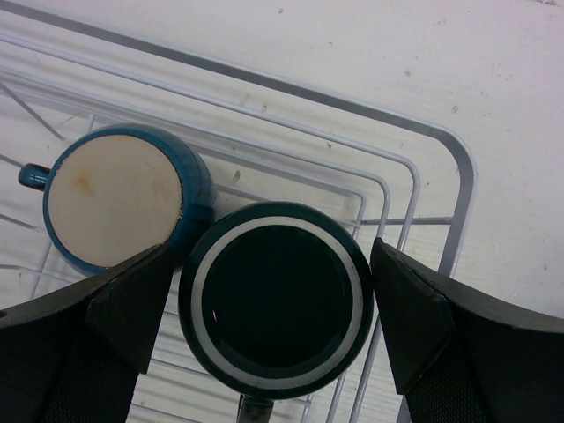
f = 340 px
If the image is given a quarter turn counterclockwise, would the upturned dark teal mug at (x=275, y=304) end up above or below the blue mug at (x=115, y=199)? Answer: above
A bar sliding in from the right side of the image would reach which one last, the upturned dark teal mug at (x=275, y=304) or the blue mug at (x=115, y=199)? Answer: the blue mug
